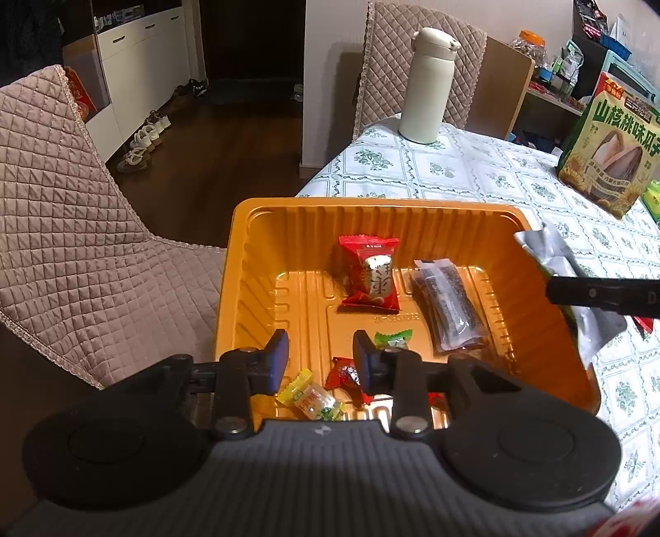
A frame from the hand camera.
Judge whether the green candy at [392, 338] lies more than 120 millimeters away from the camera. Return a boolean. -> True
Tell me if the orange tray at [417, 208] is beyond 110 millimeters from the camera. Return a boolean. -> True
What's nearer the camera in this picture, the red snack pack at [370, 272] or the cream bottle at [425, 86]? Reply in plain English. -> It's the red snack pack.
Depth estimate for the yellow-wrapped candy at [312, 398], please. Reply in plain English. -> It's about 199 millimeters away.
